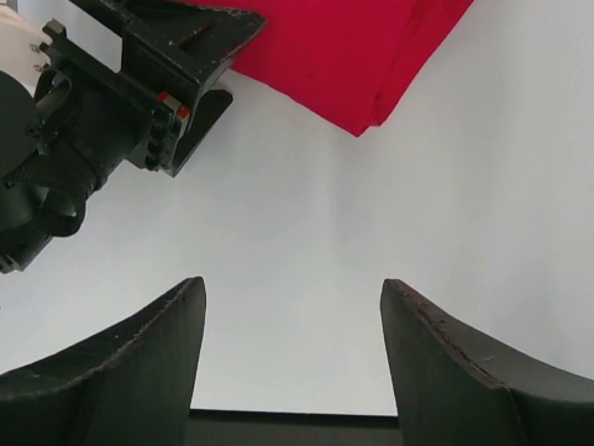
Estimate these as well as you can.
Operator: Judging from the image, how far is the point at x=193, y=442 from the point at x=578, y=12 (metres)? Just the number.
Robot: 0.476
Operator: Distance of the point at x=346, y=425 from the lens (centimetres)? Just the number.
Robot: 41.6
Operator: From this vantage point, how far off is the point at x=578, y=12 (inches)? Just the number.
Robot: 13.9
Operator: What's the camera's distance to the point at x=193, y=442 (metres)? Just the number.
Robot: 0.440
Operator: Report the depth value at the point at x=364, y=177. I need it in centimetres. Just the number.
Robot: 39.2
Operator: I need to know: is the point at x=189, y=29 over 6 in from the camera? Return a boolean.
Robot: true
